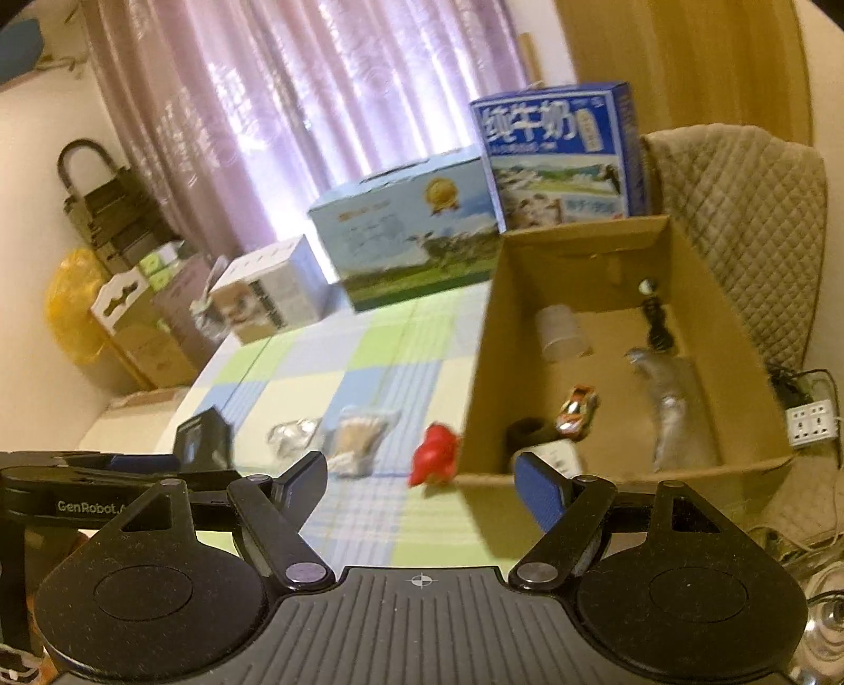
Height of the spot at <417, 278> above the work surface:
3.8 cm
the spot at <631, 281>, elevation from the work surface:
4.9 cm
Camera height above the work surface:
32.4 cm
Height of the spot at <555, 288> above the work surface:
4.7 cm
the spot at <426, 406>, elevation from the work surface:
0.0 cm
